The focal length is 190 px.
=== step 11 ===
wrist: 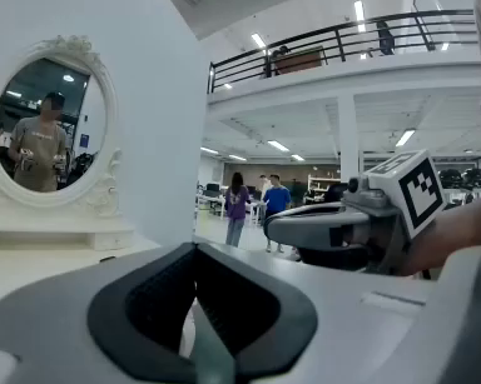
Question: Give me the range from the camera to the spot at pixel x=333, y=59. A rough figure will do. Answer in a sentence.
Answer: The camera is 2.8 m from the spot at pixel x=333, y=59.

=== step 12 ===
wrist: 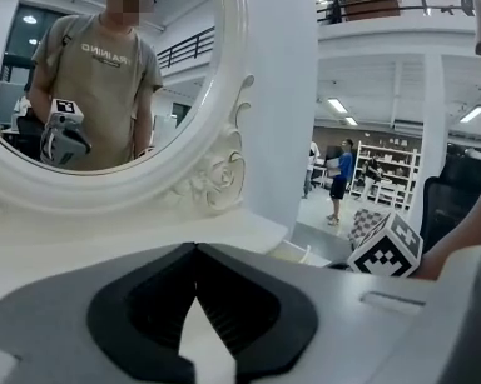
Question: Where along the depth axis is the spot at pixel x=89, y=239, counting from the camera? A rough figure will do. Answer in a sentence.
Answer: I'd estimate 0.2 m.

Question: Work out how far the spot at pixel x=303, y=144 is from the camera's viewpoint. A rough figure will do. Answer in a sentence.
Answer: The depth is 0.8 m.

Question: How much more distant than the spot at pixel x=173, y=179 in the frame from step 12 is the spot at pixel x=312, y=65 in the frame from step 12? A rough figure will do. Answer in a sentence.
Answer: I'd say 0.5 m.

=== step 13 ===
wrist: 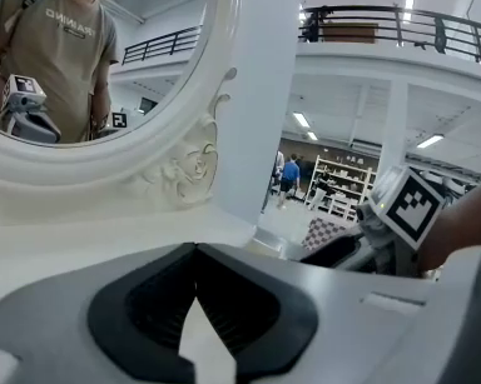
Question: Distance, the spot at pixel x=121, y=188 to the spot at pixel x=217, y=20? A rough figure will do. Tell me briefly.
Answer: roughly 0.4 m

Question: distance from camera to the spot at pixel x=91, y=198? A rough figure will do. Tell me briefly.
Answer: Looks like 0.2 m.

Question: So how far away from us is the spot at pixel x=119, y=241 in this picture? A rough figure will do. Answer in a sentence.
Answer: The spot at pixel x=119, y=241 sits about 0.2 m away.

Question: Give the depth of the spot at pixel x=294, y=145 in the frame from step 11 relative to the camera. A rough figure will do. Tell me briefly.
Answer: 5.6 m or so.

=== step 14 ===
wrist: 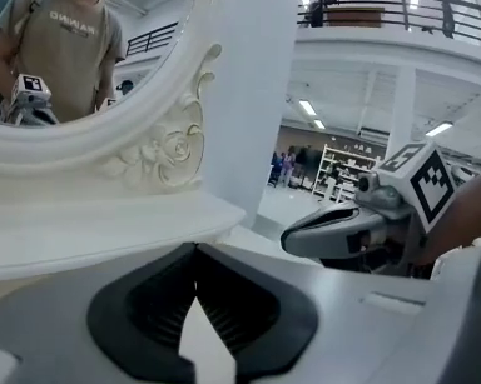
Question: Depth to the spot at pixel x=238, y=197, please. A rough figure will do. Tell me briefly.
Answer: Close to 0.7 m.

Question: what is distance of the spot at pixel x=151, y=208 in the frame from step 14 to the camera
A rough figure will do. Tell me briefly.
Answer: 0.3 m.

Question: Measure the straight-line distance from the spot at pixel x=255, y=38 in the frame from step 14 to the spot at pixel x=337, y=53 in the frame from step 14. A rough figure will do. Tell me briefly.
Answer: About 2.7 m apart.

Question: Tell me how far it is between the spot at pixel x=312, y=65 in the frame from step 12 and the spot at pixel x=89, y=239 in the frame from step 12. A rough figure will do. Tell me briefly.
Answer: About 1.0 m apart.

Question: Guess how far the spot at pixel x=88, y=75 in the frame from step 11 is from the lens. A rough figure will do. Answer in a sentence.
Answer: I'd say 0.5 m.

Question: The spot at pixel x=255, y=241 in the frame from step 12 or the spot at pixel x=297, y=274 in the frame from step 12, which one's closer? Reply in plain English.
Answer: Closer: the spot at pixel x=297, y=274 in the frame from step 12

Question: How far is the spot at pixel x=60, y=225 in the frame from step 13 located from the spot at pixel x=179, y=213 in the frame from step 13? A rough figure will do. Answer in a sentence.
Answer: I'd say 0.2 m.

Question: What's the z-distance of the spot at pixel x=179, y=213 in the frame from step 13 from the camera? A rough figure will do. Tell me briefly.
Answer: Around 0.4 m.

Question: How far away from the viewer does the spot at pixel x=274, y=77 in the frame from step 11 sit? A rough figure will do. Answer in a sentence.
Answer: It's about 2.9 m away.

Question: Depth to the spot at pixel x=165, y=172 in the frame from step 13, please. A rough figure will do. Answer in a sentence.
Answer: It's roughly 0.3 m from the lens.

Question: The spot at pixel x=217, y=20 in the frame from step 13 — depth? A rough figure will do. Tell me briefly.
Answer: 0.3 m from the camera.

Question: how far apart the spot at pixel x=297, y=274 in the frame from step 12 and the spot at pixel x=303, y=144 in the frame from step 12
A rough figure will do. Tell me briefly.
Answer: roughly 0.8 m

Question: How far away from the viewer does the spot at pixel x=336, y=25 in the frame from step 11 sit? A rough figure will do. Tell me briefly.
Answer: Estimated at 2.5 m.

